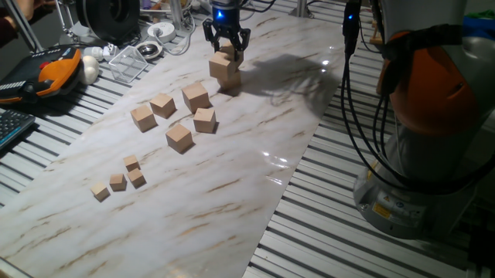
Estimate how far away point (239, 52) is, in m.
1.042
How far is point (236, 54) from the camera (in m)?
1.043
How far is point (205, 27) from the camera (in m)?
1.025
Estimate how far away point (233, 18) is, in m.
0.957
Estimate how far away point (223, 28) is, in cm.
100.0
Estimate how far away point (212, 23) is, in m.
1.010
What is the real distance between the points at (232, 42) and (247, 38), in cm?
4.3
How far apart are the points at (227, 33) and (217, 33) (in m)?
0.033
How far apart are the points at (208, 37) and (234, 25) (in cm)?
10.2
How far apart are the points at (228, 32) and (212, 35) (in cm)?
8.2
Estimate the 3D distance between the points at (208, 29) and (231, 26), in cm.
8.1
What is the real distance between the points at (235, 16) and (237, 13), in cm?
1.1
